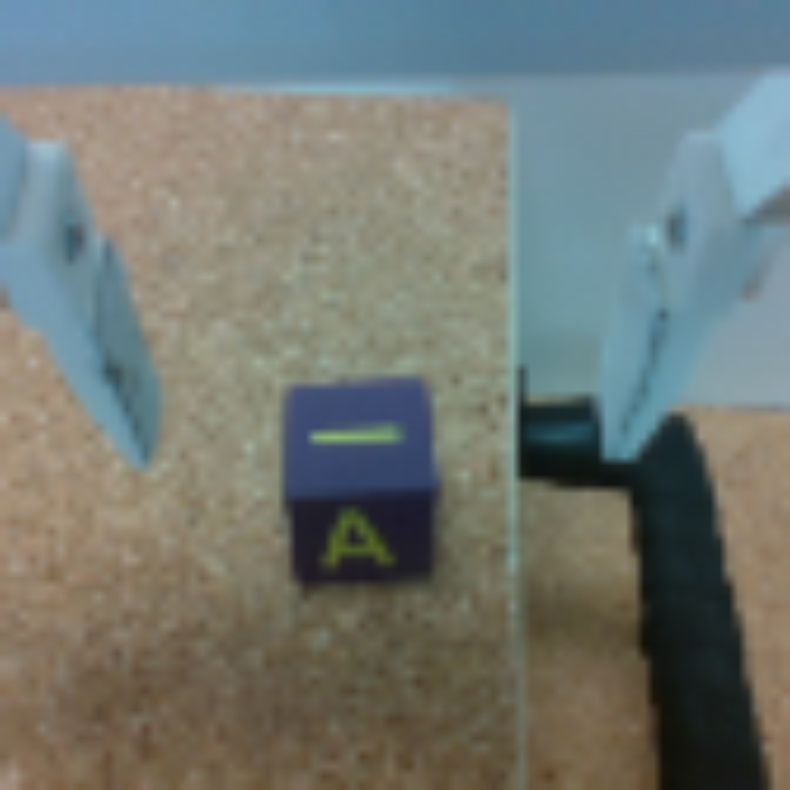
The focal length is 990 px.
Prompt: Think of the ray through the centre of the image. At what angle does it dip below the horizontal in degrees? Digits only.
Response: 46

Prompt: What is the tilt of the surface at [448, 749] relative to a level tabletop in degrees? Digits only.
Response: 0

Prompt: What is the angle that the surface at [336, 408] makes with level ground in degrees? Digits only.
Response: 2

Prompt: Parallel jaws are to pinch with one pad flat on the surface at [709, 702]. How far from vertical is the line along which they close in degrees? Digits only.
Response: 16

